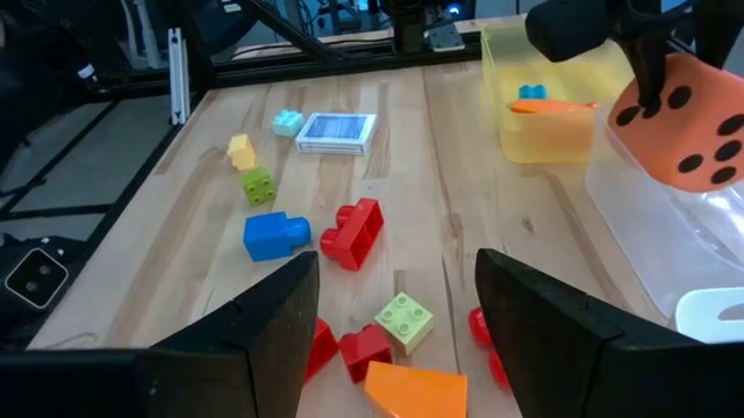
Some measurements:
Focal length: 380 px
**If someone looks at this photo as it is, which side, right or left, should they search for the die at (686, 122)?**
right

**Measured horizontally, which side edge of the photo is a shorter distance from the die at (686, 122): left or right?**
right

